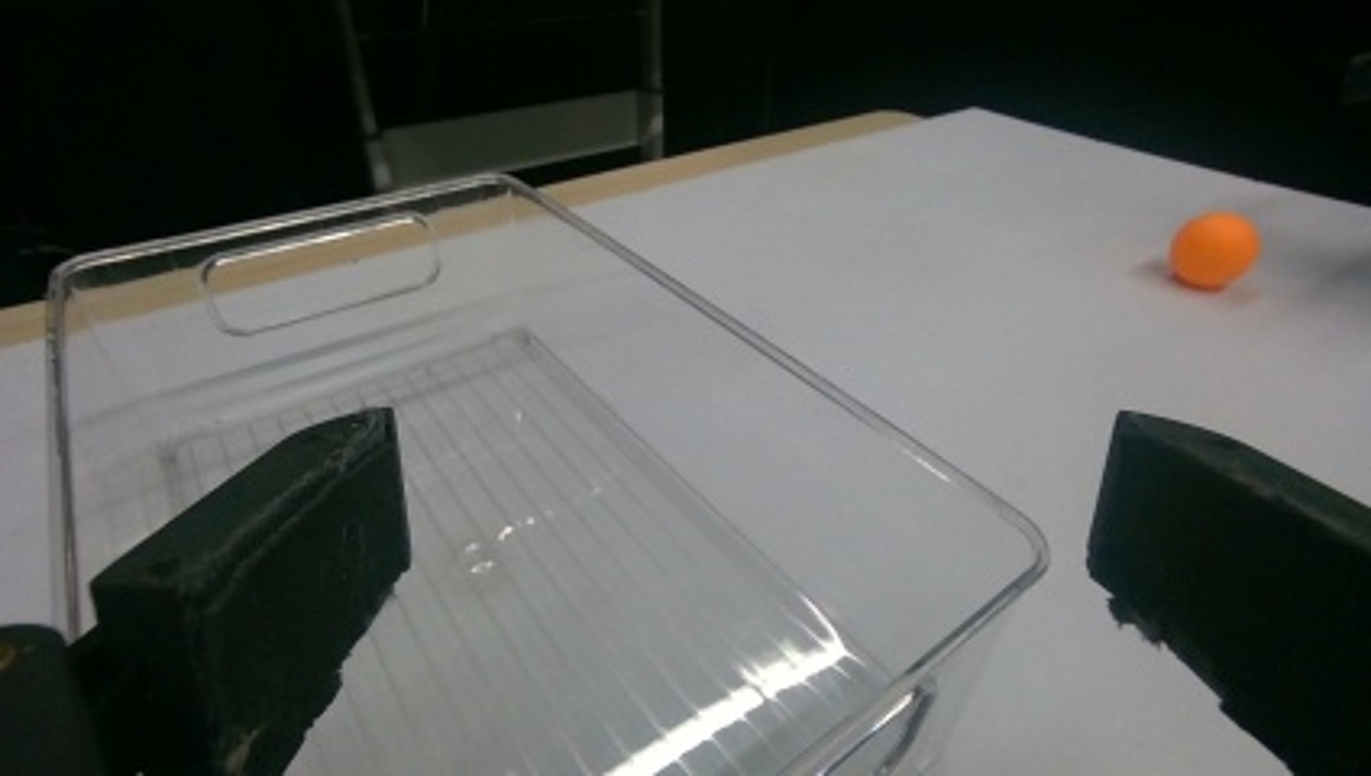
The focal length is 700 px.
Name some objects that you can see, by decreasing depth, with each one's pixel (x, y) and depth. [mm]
orange ball: [1214, 250]; 376 mm
clear plastic bin: [651, 538]; 241 mm

